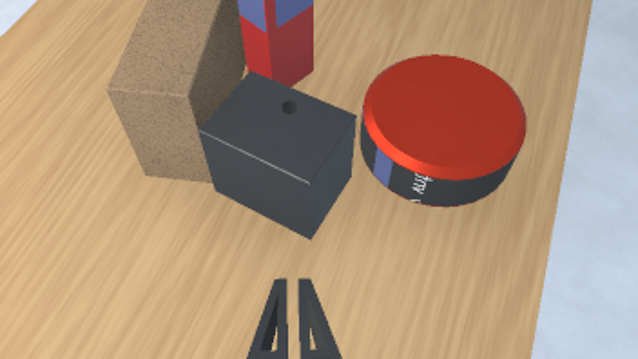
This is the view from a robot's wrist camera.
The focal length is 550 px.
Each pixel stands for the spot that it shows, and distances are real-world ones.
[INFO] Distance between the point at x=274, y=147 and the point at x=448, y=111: 0.097 meters
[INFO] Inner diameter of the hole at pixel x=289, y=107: 0.008 meters
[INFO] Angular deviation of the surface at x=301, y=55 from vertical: 0°
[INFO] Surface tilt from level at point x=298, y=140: 0°
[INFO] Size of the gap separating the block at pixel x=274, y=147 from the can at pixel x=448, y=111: 0.010 meters
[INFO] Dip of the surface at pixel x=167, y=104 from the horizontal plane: 89°
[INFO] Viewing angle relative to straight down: 33°
